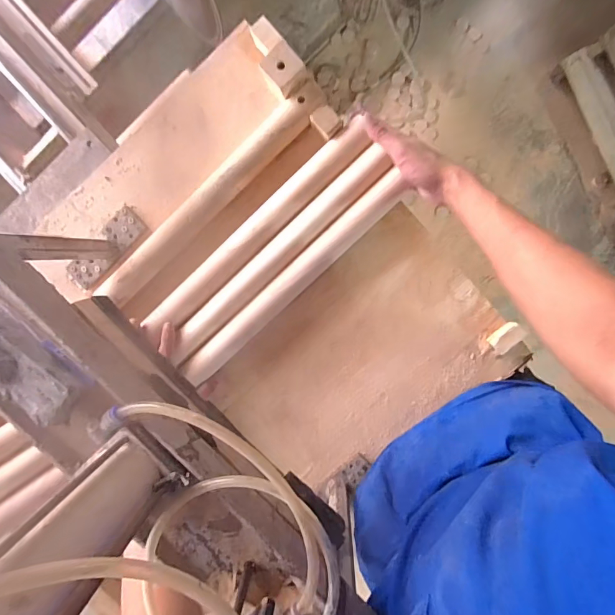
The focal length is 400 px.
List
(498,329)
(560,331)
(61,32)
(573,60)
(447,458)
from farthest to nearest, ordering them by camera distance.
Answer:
(573,60), (61,32), (498,329), (447,458), (560,331)

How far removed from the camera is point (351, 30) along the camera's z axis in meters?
1.296

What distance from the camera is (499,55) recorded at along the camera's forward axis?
4.158 ft

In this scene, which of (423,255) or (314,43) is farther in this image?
(314,43)

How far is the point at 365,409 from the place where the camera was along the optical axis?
603 millimetres

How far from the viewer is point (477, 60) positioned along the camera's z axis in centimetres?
128.2

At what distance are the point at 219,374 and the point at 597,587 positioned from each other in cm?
49.3

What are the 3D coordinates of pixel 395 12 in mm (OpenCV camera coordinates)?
(290, -961, 1287)

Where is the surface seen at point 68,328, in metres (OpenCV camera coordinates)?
(-0.193, 0.017, 0.339)

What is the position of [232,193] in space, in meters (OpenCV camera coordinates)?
(-0.102, -0.158, 0.563)

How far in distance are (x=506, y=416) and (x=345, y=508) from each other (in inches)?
9.73

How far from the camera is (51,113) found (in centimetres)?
71.2

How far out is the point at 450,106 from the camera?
1323 mm

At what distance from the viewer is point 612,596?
18.3 centimetres

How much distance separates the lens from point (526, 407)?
488 mm

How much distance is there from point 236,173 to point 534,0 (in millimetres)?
1452

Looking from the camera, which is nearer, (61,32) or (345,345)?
(345,345)

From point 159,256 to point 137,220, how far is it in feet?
0.266

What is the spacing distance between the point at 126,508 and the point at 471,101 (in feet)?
4.884

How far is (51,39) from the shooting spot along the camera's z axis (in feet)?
2.845

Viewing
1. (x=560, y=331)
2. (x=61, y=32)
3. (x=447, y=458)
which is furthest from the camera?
(x=61, y=32)

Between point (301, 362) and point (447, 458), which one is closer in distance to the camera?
point (447, 458)

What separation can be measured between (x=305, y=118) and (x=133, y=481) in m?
0.450
